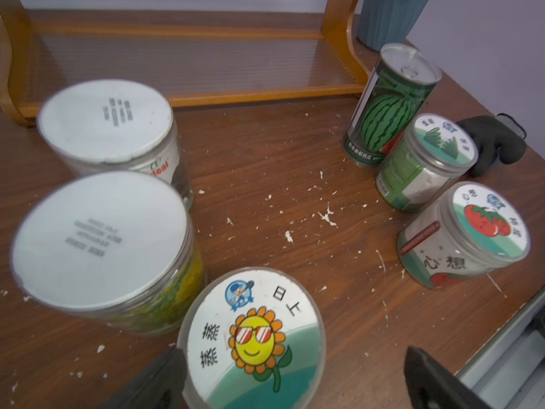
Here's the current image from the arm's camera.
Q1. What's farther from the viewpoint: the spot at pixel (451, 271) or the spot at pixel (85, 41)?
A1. the spot at pixel (85, 41)

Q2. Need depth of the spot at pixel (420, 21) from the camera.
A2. 64.7 centimeters

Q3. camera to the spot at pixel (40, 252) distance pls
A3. 12.2 centimeters

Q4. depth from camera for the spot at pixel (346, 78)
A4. 43.3 centimeters

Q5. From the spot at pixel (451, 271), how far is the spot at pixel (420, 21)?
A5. 73.4 centimeters

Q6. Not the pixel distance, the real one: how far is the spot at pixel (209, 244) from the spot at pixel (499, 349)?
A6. 33.3 centimeters

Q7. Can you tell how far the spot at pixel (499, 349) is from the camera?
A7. 22.2 centimeters

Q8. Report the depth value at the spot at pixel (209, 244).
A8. 23.9 centimeters

